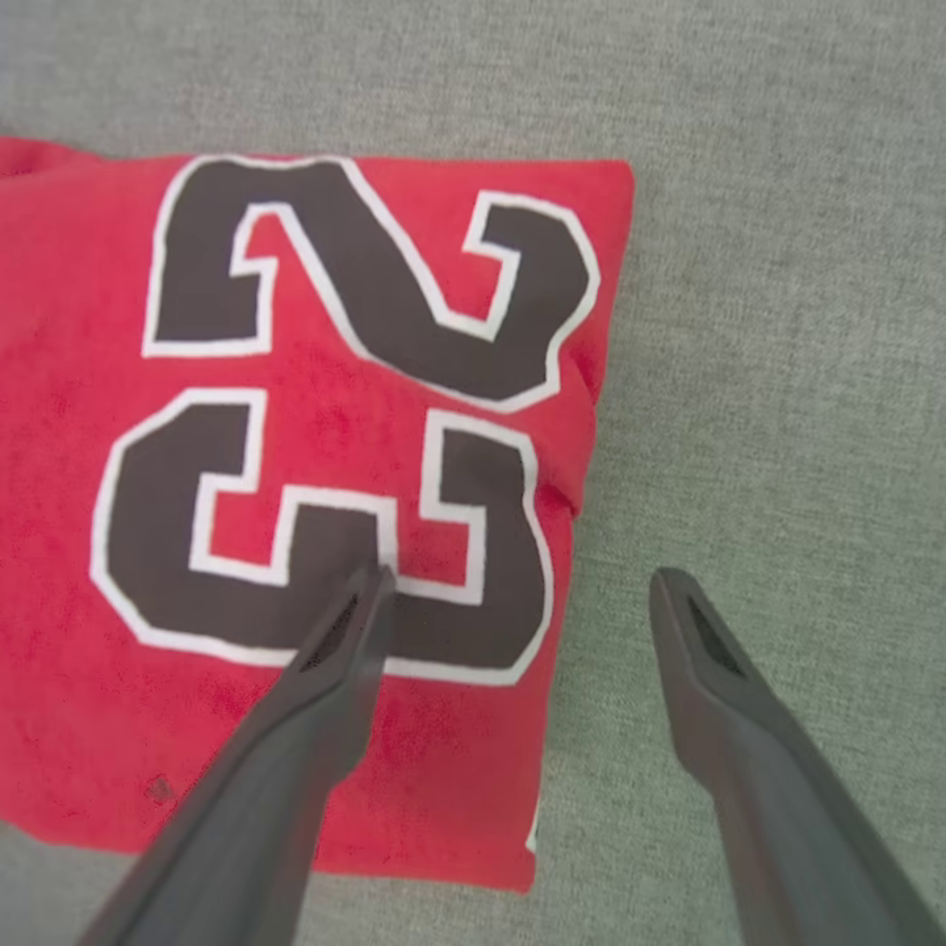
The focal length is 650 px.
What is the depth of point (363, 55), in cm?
15.6
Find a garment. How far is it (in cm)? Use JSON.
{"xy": [90, 389], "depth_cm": 11.1}
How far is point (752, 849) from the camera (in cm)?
6.5
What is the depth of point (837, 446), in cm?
13.7
